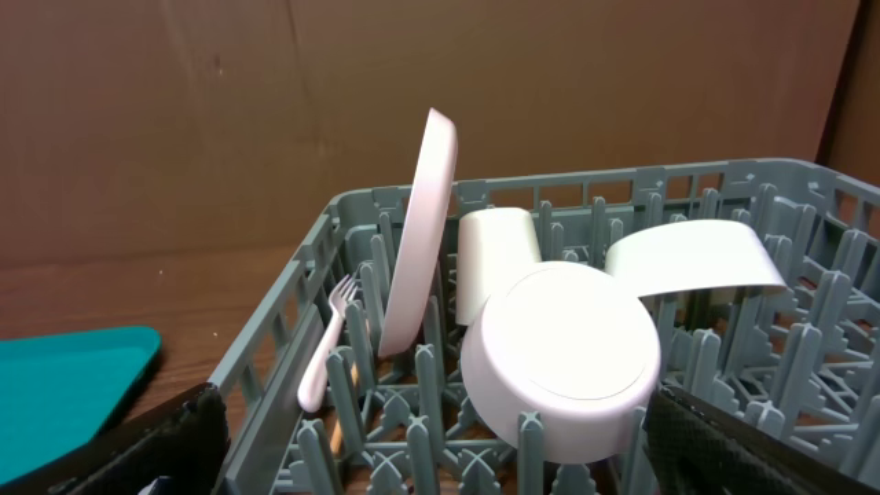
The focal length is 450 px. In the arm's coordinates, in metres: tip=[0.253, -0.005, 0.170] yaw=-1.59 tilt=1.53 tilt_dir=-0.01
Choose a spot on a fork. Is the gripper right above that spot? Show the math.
Fork: pixel (315, 378)
Spot straight below the gripper: below the picture
Offset right in the picture ≈ -0.104 m
Offset up in the picture ≈ 0.178 m
Picture right, in the arm's axes = (cos(yaw), sin(yaw)) = (cos(-1.59), sin(-1.59)) = (-0.019, -1.000)
Picture up, in the arm's axes = (-sin(yaw), cos(yaw)) = (1.000, -0.019)
Move = offset right × picture right + offset up × picture up = -0.104 × (-0.019, -1.000) + 0.178 × (1.000, -0.019) = (0.180, 0.101) m
Goal = tip + move = (0.253, -0.005) + (0.180, 0.101) = (0.433, 0.096) m
Length of the move = √(0.180² + 0.101²) = 0.206 m
Lined up (within 0.02 m)? 0.206 ≥ 0.02, so no
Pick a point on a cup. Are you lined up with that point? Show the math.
Cup: pixel (490, 261)
Spot straight below the gripper: below the picture
Offset right in the picture ≈ 0.029 m
Offset up in the picture ≈ 0.212 m
Picture right, in the arm's axes = (cos(yaw), sin(yaw)) = (cos(-1.59), sin(-1.59)) = (-0.019, -1.000)
Picture up, in the arm's axes = (-sin(yaw), cos(yaw)) = (1.000, -0.019)
Move = offset right × picture right + offset up × picture up = 0.029 × (-0.019, -1.000) + 0.212 × (1.000, -0.019) = (0.211, -0.033) m
Goal = tip + move = (0.253, -0.005) + (0.211, -0.033) = (0.464, -0.038) m
Length of the move = √(0.211² + (-0.033)²) = 0.214 m
Lined up (within 0.02 m)? 0.214 ≥ 0.02, so no
